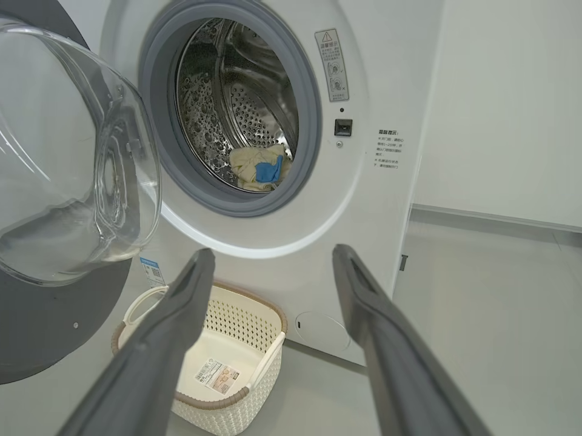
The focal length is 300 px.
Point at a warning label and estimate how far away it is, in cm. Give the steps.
Pixel: (332, 66)
Edges: (325, 30), (341, 100)
Apparent span = √((341 - 325)² + (100 - 30)²) = 72 px
Physical span ≈ 7.9 cm
Depth = focal length × physical span / apparent span = 300 × 7.9 / 72 = 32.9 cm
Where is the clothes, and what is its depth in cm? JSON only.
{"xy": [257, 167], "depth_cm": 61.0}
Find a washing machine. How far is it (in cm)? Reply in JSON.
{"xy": [373, 199], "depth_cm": 38.9}
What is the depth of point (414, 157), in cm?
34.3
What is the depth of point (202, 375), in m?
0.59
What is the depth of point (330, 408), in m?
0.52
